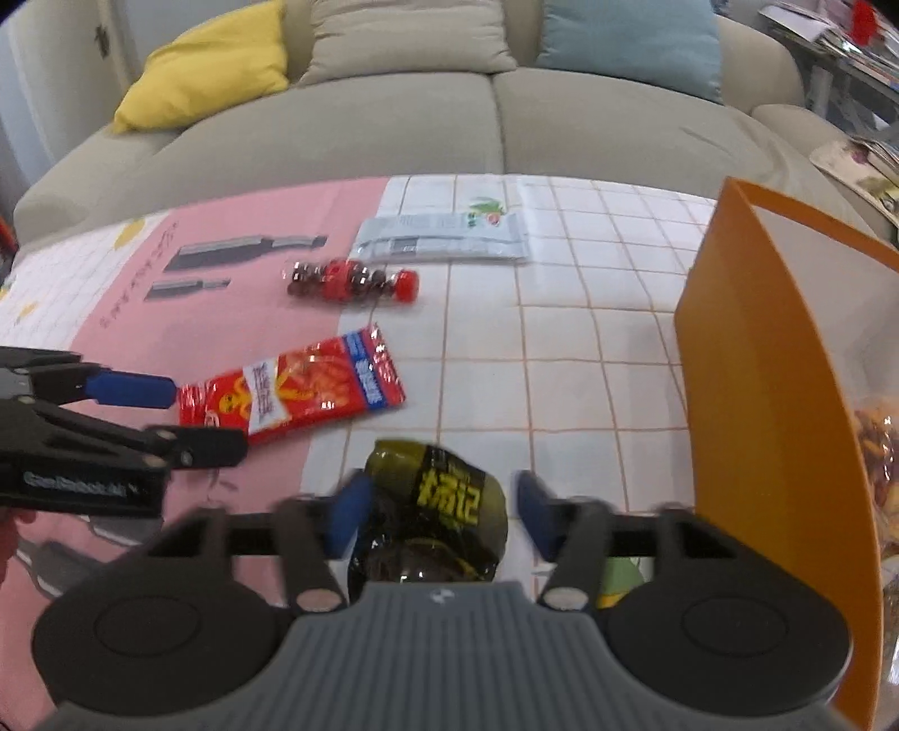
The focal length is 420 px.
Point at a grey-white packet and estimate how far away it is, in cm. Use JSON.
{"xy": [441, 239], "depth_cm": 31.0}
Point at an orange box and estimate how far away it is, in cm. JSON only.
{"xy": [770, 360], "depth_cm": 13.5}
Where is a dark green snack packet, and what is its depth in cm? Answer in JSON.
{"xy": [433, 506], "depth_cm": 12.5}
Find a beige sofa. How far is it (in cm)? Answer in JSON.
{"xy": [450, 124], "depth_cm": 49.7}
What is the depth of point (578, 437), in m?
0.21
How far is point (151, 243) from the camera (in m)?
0.37
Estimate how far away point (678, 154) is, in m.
0.44
